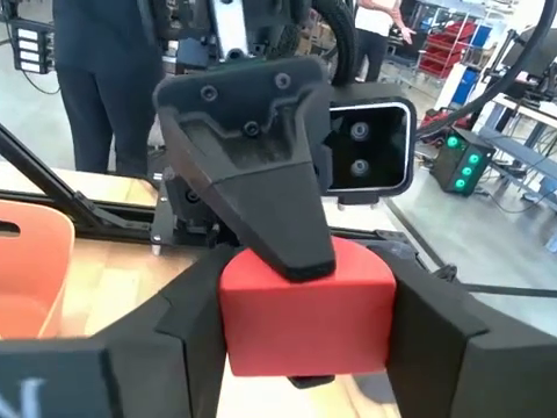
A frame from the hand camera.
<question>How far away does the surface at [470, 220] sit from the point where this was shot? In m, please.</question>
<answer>3.02</answer>
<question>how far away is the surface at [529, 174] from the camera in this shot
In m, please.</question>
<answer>3.52</answer>
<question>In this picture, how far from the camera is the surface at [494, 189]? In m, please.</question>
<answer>3.67</answer>
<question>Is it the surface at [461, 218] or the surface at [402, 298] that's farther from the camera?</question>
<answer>surface at [461, 218]</answer>
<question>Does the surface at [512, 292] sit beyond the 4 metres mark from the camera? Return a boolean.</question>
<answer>false</answer>
